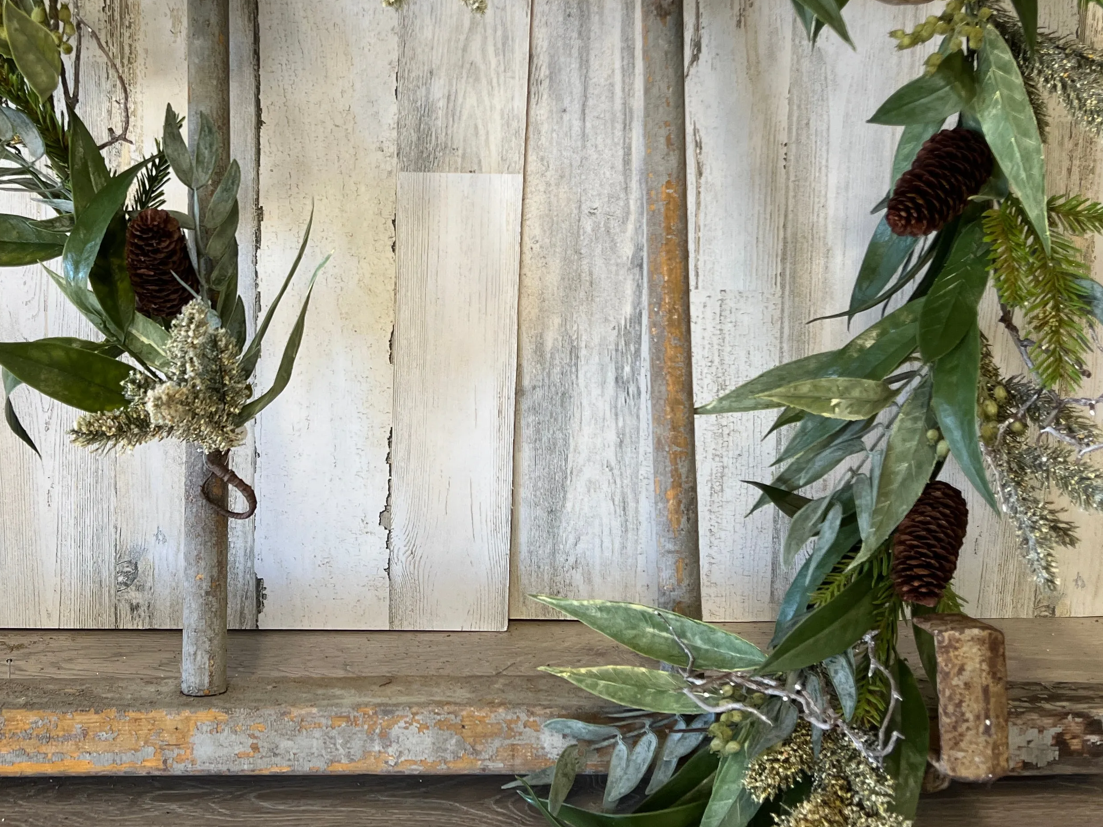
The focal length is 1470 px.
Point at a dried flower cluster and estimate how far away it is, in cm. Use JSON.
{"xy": [1041, 467], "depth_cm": 64.6}
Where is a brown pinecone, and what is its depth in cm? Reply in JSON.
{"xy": [928, 544], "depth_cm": 64.8}
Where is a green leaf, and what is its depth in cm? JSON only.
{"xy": [662, 634], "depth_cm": 68.5}
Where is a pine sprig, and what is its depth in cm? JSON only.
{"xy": [1050, 278], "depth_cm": 64.8}
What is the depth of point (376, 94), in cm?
78.0
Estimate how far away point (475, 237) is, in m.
0.789
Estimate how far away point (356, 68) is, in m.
0.777
